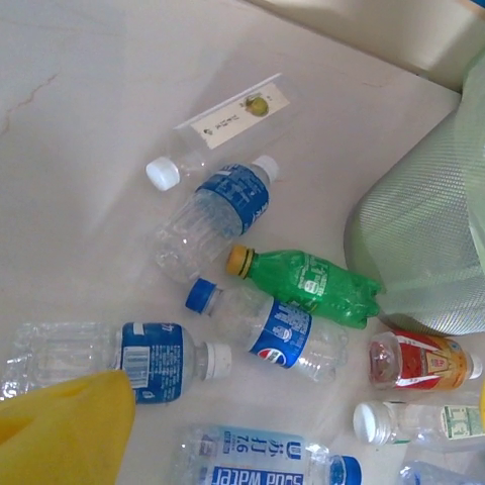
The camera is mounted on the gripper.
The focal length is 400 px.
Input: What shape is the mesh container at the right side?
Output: Round, like a cylinder
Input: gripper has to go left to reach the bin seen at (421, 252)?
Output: No
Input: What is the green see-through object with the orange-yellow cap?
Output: It is a plastic drink bottle.
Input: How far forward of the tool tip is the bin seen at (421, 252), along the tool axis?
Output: Approximately 10.3 in.
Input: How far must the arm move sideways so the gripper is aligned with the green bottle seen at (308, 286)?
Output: Roughly 0.2 in right.
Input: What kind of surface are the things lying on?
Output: They are lying on a smooth, pale floor that looks like tile or marble.
